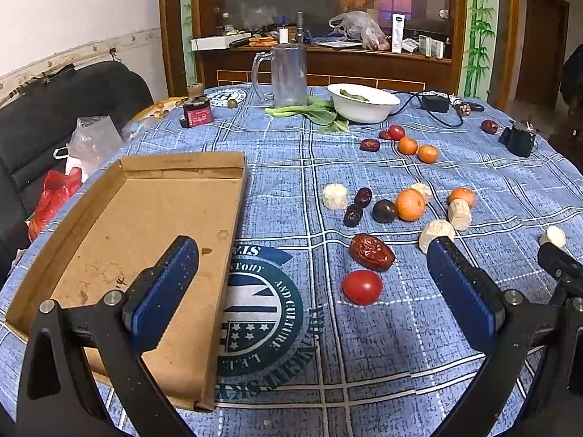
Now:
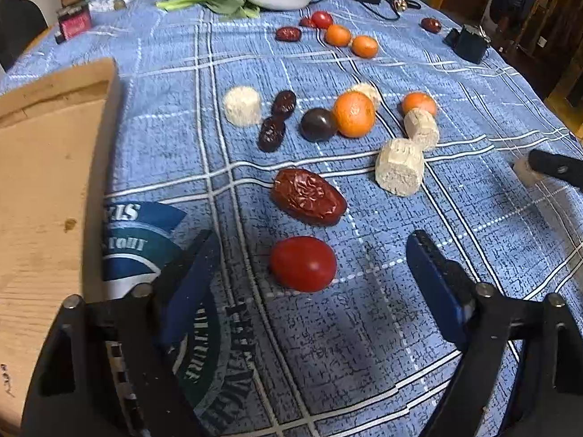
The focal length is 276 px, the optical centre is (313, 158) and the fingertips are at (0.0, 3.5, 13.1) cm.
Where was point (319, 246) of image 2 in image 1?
[373, 276]
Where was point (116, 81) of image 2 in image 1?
[245, 169]
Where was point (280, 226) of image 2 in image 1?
[352, 268]
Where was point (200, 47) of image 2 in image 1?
[304, 151]
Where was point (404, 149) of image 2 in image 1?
[438, 225]
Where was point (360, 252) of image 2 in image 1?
[401, 288]
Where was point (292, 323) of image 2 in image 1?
[349, 319]
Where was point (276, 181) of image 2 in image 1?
[352, 241]
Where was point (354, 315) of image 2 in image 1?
[390, 322]
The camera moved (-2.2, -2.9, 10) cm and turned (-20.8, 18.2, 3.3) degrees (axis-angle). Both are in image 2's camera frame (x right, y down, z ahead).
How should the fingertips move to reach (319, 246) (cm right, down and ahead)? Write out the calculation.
In image 1: (373, 276)
Lens distortion: too large to triangulate
Depth ≈ 12.8 cm
Right of the camera ≈ 0.3 cm
Down from the camera ≈ 4.3 cm
From the fingertips = (right, down, depth) - fingertips = (0.3, 4.3, 12.8) - (0.0, 3.5, 13.1) = (0.3, 0.8, -0.3) cm
Would the fingertips close on that exact spot? yes
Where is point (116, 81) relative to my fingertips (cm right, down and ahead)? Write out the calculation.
In image 1: (245, 169)
Lens distortion: too large to triangulate
Depth ≈ 19.0 cm
Right of the camera ≈ -17.3 cm
Down from the camera ≈ -6.7 cm
From the fingertips = (right, down, depth) - fingertips = (-17.3, -6.7, 19.0) - (0.0, 3.5, 13.1) = (-17.3, -10.2, 5.9) cm
Would the fingertips close on that exact spot? no
